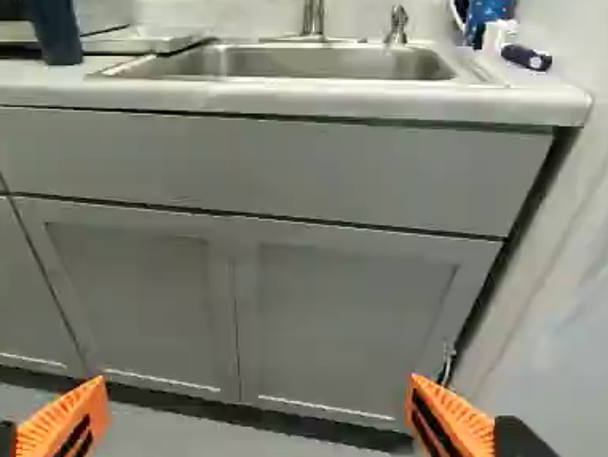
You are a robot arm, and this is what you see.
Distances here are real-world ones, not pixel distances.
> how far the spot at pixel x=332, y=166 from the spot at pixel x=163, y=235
35.5cm
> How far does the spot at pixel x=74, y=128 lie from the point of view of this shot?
63.4cm
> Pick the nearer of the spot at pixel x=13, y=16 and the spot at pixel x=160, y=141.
the spot at pixel x=160, y=141
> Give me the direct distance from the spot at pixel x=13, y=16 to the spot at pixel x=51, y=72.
23.2cm
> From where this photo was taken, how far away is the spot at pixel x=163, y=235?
73.4cm
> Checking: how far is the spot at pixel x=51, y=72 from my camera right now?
68.4cm
